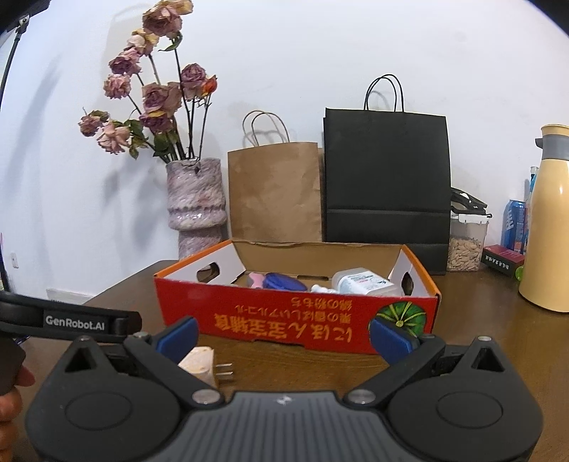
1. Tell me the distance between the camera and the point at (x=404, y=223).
Around 45.6 cm.
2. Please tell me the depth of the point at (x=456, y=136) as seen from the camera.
I'd say 48.8 cm.
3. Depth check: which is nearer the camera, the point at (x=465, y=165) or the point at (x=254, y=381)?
The nearer one is the point at (x=254, y=381).
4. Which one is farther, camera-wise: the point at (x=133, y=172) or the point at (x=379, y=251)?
The point at (x=133, y=172) is further away.
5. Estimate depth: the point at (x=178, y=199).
Somewhere near 49.2 cm.
